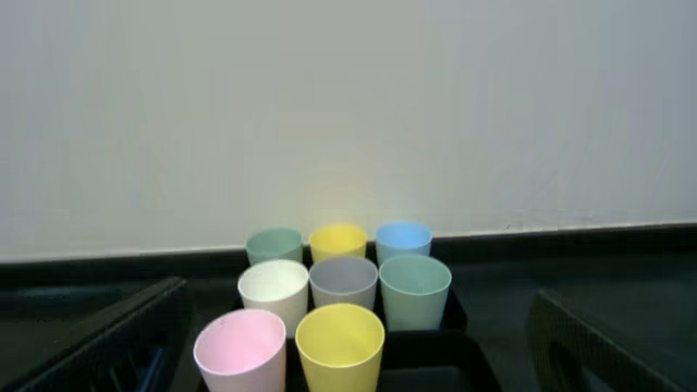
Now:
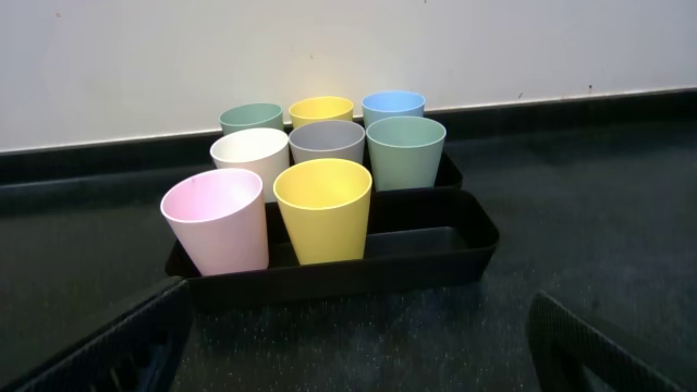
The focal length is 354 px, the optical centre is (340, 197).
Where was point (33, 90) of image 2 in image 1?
[84, 211]
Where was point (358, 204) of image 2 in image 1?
[372, 359]
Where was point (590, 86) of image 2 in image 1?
[585, 219]
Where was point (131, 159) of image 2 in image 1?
[159, 271]
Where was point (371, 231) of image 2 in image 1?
[383, 369]
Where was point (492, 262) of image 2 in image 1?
out of view
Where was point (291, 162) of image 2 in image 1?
[310, 300]
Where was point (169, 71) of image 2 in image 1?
[204, 198]
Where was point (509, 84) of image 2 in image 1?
[508, 216]
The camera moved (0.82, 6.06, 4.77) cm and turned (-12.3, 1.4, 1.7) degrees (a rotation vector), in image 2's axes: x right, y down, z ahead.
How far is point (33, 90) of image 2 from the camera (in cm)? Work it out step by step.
Same point in image 1: (84, 211)
Lens distortion: small
Corrected for the turn = (84, 211) rotated by (12.3, -1.4, -1.7) degrees = (67, 142)
Shift in y = 142 − 90 = 52 px
Pixels from centre = 142 − 197 = -55 px
Depth = (focal length × move down − pixels from centre × move ahead) ÷ shift = (354 × 6.06 − (-55) × 4.77) ÷ 52 = (2145.24 − (-262.35)) ÷ 52 = 2407.59 ÷ 52 = 46.3 cm
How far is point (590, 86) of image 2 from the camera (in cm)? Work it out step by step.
Same point in image 1: (585, 219)
Lens distortion: small
Corrected for the turn = (585, 219) rotated by (12.3, -1.4, -1.7) degrees = (575, 136)
Shift in y = 136 − 86 = 50 px
Pixels from centre = 136 − 197 = -61 px
Depth = (focal length × move down − pixels from centre × move ahead) ÷ shift = (354 × 6.06 − (-61) × 4.77) ÷ 50 = (2145.24 − (-290.97)) ÷ 50 = 2436.21 ÷ 50 = 48.7 cm
